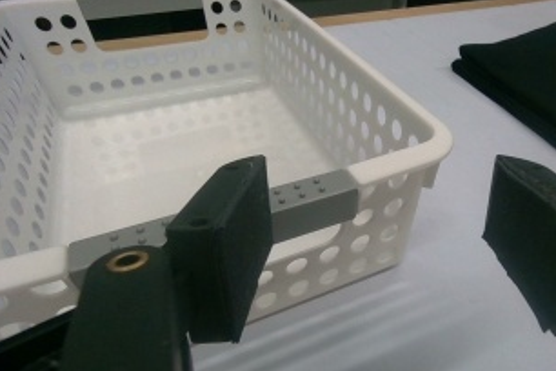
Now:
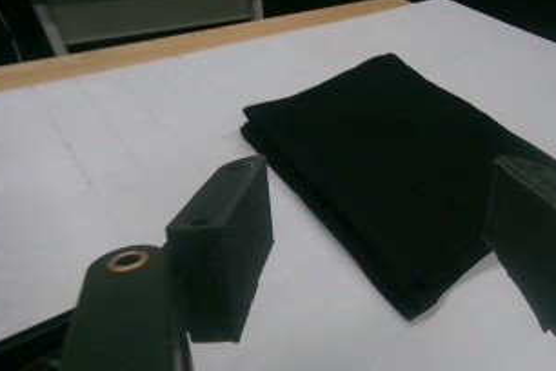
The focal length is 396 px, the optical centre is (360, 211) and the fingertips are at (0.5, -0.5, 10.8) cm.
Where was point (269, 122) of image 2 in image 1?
[481, 56]
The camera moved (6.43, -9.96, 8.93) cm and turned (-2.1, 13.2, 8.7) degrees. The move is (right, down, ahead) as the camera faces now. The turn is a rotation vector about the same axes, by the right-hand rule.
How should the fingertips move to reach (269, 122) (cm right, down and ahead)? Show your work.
Same point in image 1: (481, 56)
Lens distortion: small
With the camera's turn undone = (481, 56) rotated by (2.1, -13.2, -8.7) degrees = (363, 35)
Parallax in x = 363 - 269 = 94 px
Pixels from centre = 363 - 360 = 3 px
Depth = (focal length * move right - pixels from centre * move ahead) / parallax = (396 * 6.43 - 3 * 8.93) / 94 = (2546.28 - 26.79) / 94 = 2519.49 / 94 = 26.8 cm
Right of the camera = (x - centre x) * depth / focal length = (269 - 360) * 26.8 / 396 = -6.2 cm
Down from the camera = (y - centre y) * depth / focal length = (122 - 211) * 26.8 / 396 = -6.0 cm
From the fingertips = (right, down, depth) - fingertips = (-6.2, -6.0, 26.8) - (0.5, -0.5, 10.8) = (-6.7, -5.5, 16.0) cm
Between the fingers? no
